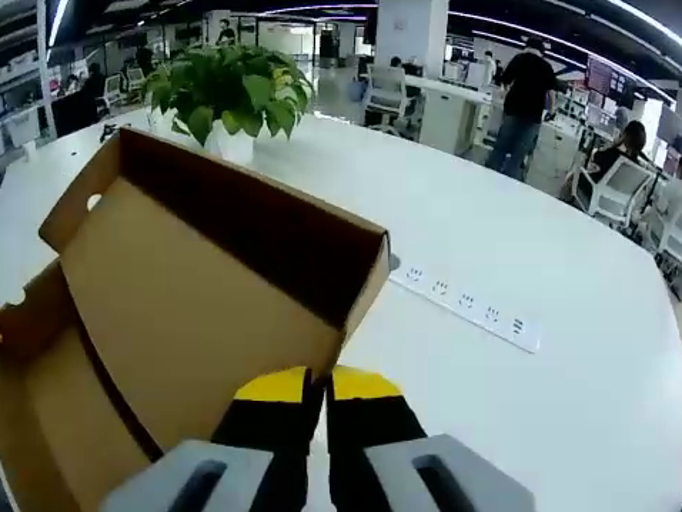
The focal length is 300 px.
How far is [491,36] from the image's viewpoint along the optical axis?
4.162 metres

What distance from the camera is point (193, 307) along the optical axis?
164mm

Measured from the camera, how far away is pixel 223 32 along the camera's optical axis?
453.4 cm

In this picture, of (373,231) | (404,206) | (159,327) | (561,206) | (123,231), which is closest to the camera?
(373,231)

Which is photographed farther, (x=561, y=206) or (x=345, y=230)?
(x=561, y=206)

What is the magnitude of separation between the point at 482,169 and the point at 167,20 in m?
6.837

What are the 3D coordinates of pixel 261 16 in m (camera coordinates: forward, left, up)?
(4.567, 1.526, 4.917)

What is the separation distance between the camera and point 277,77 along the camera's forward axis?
53.1 cm

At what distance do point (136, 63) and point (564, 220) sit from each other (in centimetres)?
665.7

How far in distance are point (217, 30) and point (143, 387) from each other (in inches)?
267.49

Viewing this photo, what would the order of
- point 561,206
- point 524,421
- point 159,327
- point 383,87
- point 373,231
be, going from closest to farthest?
point 373,231 < point 159,327 < point 524,421 < point 561,206 < point 383,87

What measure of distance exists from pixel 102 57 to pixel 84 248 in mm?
6796

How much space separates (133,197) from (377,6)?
5867 millimetres

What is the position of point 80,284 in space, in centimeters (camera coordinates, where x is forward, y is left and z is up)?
(18.8, 22.4, -3.0)

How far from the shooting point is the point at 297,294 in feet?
0.517

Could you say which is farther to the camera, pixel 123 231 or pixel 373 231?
pixel 123 231

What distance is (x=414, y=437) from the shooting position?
66 millimetres

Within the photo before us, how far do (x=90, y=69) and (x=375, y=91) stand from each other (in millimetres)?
5630

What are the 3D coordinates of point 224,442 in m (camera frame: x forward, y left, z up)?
(0.062, 0.028, -0.049)

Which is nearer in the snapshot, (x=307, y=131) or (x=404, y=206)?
(x=404, y=206)

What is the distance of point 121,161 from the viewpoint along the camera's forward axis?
0.779ft

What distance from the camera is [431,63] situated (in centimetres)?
423.9

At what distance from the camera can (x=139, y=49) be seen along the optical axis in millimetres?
3936
